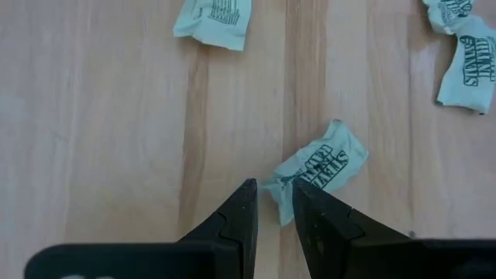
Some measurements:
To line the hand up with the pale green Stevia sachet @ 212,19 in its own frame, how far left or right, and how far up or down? Left 28mm and up 69mm.
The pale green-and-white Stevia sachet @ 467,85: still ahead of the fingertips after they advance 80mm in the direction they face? No.
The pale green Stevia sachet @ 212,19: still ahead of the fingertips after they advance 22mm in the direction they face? Yes.
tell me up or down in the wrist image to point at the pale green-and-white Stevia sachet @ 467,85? Up.
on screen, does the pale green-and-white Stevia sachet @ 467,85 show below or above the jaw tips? Above.
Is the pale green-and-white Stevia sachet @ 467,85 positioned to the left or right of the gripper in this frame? Right.
